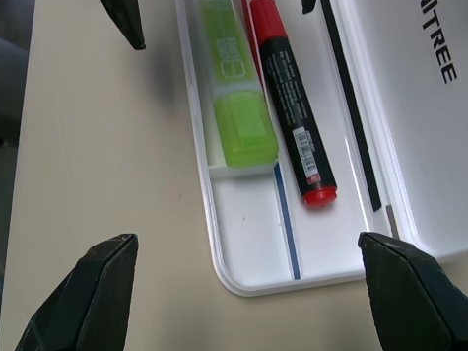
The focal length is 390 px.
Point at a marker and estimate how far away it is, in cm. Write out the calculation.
Position in the image: (300, 131)
Edges: (275, 107), (307, 96)
Span in the image = sqrt((307 - 275)^2 + (107 - 96)^2) = 34 px
Physical span: about 1.7 cm
Depth = focal length * physical span / span in the image = 390 * 1.7 / 34 = 19.5 cm
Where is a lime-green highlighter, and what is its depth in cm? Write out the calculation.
Position in the image: (242, 119)
Edges: (209, 83), (256, 72)
Span in the image = sqrt((256 - 209)^2 + (83 - 72)^2) = 48 px
Physical span: about 2.4 cm
Depth = focal length * physical span / span in the image = 390 * 2.4 / 48 = 19.5 cm
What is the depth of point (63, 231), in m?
0.19
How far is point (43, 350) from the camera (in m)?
0.07
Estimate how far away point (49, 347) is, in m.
0.07
